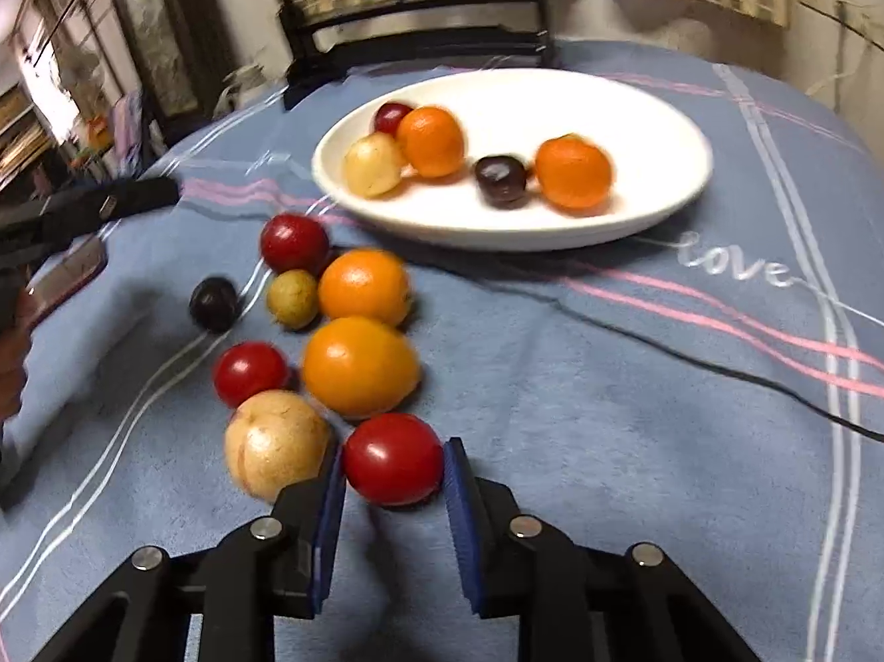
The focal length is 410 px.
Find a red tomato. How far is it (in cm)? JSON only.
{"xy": [393, 459], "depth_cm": 11.2}
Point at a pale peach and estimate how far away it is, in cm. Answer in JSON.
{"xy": [276, 441], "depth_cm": 12.5}
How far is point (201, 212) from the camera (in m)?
0.314
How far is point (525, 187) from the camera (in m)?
0.193
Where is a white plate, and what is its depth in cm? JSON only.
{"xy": [656, 112], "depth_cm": 21.2}
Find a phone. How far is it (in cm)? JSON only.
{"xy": [70, 275], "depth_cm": 31.7}
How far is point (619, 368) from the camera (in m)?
0.136
